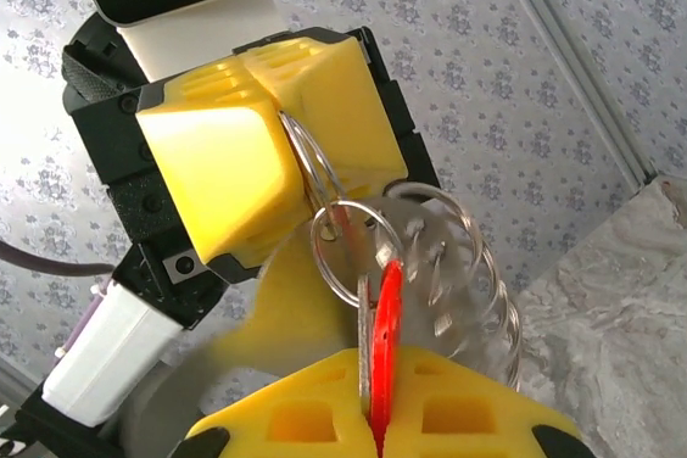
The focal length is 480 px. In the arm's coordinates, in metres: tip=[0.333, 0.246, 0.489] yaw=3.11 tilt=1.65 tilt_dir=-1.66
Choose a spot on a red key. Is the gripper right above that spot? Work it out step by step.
Red key: pixel (385, 314)
Where the gripper would land: (378, 373)
Error right in the picture ≈ 0.012 m
Error up in the picture ≈ -0.009 m (measured parallel to the ground, though from here the point appears above the landing spot)
Picture right, in the arm's axes = (cos(yaw), sin(yaw)) = (cos(3.11), sin(3.11)) = (-1.000, 0.032)
Picture up, in the arm's axes = (-sin(yaw), cos(yaw)) = (-0.032, -1.000)
Move = error right * picture right + error up * picture up = 0.012 * (-1.000, 0.032) + (-0.009) * (-0.032, -1.000) = (-0.012, 0.009) m
Goal = tip + move = (0.333, 0.246) + (-0.012, 0.009) = (0.321, 0.255) m
Length of the move = sqrt((-0.012)^2 + 0.009^2) = 0.015 m
Lined up (within 0.02 m)? 0.015 < 0.02, so yes
